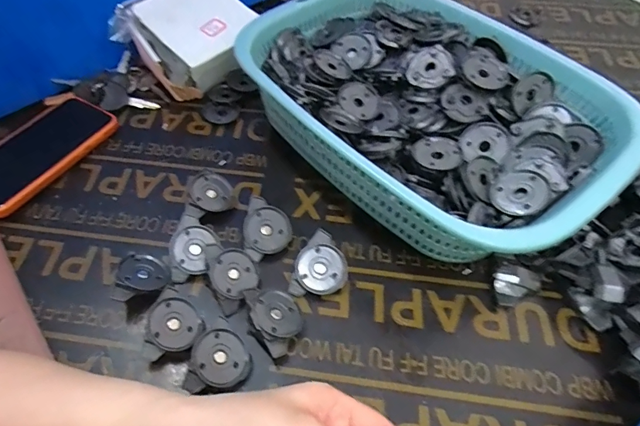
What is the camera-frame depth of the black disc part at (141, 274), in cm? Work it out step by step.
Edges: (114, 280), (171, 279)
True size across the line of sight ≈ 4.9 cm
Size in pixels = sqrt((171 - 114)^2 + (280 - 279)^2) = 57 px
Focal length ≈ 410 px
Depth = focal length * true size / size in pixels = 410 * 4.9 / 57 = 35.2 cm
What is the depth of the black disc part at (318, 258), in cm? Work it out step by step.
Edges: (318, 229), (318, 295)
True size across the line of sight ≈ 5.8 cm
Size in pixels = 295 - 229 = 66 px
Depth = focal length * true size / size in pixels = 410 * 5.8 / 66 = 36.0 cm
